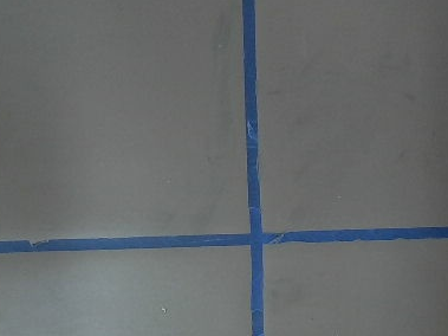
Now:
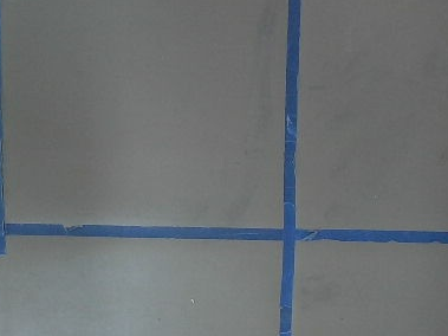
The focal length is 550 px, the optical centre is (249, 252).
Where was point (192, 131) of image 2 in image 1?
[154, 141]
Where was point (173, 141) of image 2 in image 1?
[135, 152]
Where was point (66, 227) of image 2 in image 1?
[32, 243]
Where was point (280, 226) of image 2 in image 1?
[247, 231]
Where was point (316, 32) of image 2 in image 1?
[271, 38]
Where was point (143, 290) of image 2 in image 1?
[114, 302]
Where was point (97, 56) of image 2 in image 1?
[55, 70]
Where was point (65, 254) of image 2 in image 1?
[33, 270]
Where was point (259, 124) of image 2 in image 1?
[220, 131]
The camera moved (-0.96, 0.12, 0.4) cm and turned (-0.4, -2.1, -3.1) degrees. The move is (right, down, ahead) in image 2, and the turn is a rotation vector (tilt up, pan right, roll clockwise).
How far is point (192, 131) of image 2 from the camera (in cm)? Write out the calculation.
Match in image 1: (154, 141)
Lens distortion: small
Corrected for the turn = (154, 141) rotated by (0.4, 2.1, 3.1) degrees = (181, 133)
Disparity in x = 181 - 192 = -11 px
Pixels from centre = 181 - 249 = -68 px
Depth = (focal length * move right - pixels from centre * move ahead) / disparity = (550 * (-0.96) - (-68) * 0.4) / (-11) = (-528 - (-27.2)) / (-11) = -500.8 / (-11) = 45.5 cm
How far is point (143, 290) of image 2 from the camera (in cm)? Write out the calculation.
Match in image 1: (114, 302)
Lens distortion: small
Corrected for the turn = (114, 302) rotated by (0.4, 2.1, 3.1) degrees = (133, 291)
Disparity in x = 133 - 143 = -10 px
Pixels from centre = 133 - 249 = -116 px
Depth = (focal length * move right - pixels from centre * move ahead) / disparity = (550 * (-0.96) - (-116) * 0.4) / (-10) = (-528 - (-46.4)) / (-10) = -481.6 / (-10) = 48.2 cm
